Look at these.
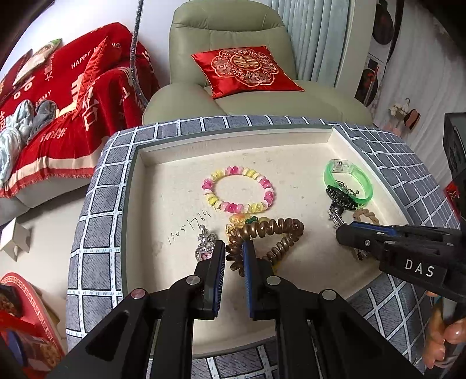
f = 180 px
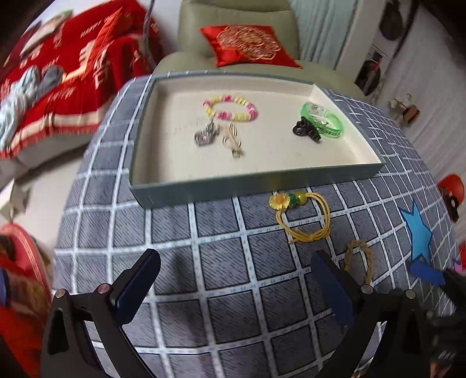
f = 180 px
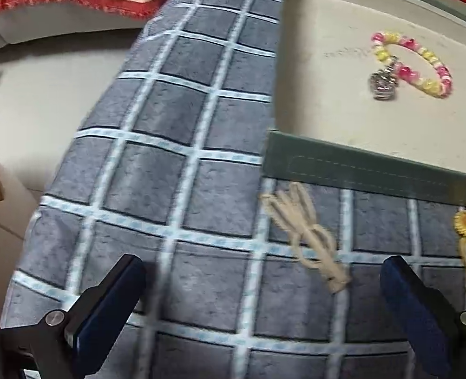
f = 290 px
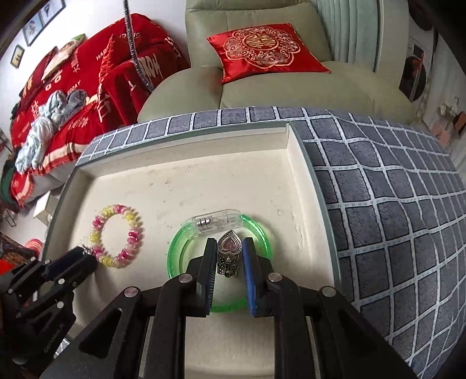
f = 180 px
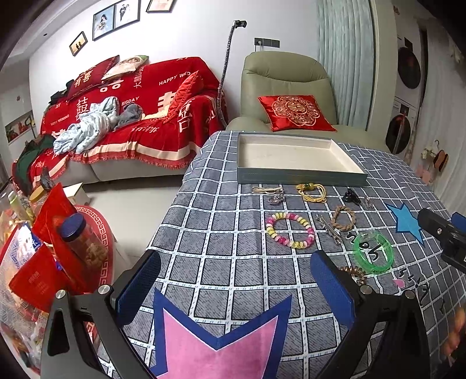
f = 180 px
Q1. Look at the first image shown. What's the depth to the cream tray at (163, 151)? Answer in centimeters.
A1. 20.1

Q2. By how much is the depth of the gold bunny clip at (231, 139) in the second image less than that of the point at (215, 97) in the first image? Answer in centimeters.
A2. 43.3

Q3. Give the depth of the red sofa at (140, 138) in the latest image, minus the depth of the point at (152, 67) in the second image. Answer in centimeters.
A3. 42.9

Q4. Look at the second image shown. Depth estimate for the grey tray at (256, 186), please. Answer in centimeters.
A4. 14.9

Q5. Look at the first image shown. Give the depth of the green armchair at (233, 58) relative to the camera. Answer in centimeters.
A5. 62.9

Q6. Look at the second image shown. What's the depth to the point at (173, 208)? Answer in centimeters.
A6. 14.8

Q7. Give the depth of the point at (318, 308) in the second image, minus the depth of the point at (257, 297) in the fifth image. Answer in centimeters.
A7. -5.7

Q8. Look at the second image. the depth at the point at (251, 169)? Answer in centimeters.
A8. 17.5

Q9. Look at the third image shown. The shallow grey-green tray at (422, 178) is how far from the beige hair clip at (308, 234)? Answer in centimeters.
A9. 5.9

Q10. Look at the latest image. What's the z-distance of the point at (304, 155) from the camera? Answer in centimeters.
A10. 43.3

